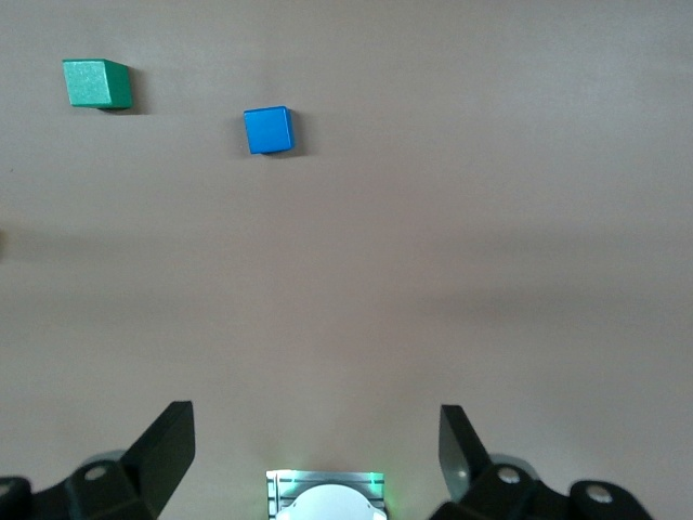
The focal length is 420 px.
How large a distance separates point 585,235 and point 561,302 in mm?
102

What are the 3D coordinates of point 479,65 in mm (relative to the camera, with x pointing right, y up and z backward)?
(160, 242, -513)

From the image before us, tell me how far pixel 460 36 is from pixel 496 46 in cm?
4.6

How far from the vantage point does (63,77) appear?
1.687 feet

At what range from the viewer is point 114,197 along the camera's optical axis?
1.831ft

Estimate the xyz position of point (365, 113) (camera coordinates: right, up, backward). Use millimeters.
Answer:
(20, 188, -529)

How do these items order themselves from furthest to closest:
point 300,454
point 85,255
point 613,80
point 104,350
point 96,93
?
point 300,454, point 104,350, point 85,255, point 613,80, point 96,93

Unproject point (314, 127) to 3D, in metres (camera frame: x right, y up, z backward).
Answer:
(-0.044, 0.171, -0.534)

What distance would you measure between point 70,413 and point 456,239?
0.651 m

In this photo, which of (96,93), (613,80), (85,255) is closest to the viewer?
(96,93)

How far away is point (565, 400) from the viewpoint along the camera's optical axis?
2.142ft

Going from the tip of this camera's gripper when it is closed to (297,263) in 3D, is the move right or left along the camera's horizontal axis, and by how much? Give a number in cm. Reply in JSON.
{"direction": "left", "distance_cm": 6.2}

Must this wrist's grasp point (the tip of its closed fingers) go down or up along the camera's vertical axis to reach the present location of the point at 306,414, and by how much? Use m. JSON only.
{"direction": "down", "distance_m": 0.180}

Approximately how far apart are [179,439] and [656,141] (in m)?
0.645

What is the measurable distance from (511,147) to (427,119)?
117 mm

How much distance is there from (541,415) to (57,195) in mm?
779

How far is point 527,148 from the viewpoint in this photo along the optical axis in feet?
1.778

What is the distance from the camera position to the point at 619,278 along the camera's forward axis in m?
0.594

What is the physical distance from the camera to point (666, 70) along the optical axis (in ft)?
1.690

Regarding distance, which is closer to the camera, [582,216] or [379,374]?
[582,216]

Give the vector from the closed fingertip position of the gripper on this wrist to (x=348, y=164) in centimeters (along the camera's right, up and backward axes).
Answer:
(0.9, 18.7, -38.4)

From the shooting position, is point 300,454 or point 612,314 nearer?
point 612,314

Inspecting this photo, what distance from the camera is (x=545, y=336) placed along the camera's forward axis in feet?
2.034

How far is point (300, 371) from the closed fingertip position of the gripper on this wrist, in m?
0.487

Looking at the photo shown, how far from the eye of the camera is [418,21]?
1.636ft

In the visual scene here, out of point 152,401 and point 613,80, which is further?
point 152,401

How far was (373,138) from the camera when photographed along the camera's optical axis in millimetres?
538
